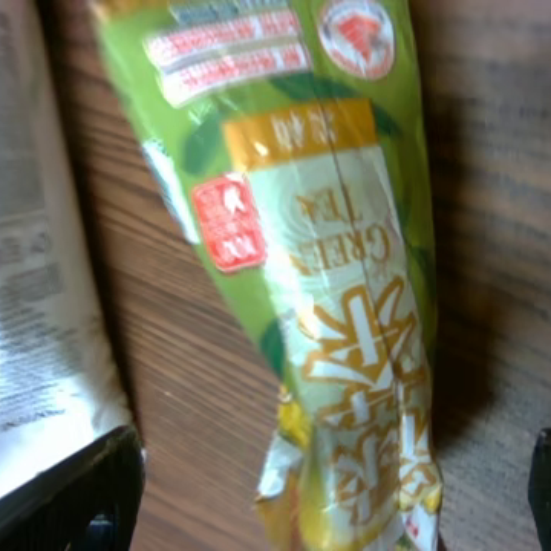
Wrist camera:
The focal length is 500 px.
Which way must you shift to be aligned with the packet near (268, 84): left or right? left
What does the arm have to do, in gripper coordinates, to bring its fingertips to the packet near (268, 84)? 1.1 cm left, 6.5 cm up, 2.0 cm forward
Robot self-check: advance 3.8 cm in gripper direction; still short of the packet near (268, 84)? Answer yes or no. no
